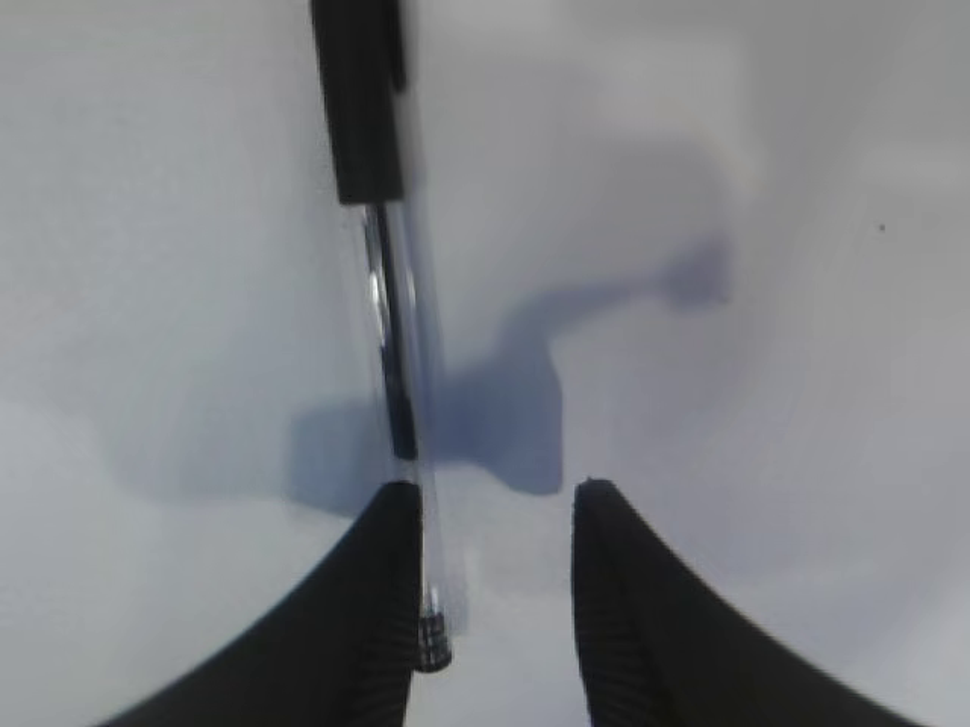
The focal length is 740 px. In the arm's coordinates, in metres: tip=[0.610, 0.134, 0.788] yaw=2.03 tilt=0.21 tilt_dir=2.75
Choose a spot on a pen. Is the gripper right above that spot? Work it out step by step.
Pen: pixel (358, 31)
Going straight down, the gripper lands at: (488, 503)
Offset right in the picture ≈ -0.020 m
Offset up in the picture ≈ 0.076 m
Picture right, in the arm's axes = (cos(yaw), sin(yaw)) = (cos(2.03), sin(2.03)) = (-0.443, 0.896)
Picture up, in the arm's axes = (-sin(yaw), cos(yaw)) = (-0.896, -0.443)
Move = offset right · picture right + offset up · picture up = -0.020 · (-0.443, 0.896) + 0.076 · (-0.896, -0.443) = (-0.059, -0.052) m
Target = tip + move = (0.610, 0.134) + (-0.059, -0.052) = (0.551, 0.082) m
Length of the move = √((-0.059)² + (-0.052)²) = 0.079 m
Lined up (within 0.02 m)? 0.079 ≥ 0.02, so no
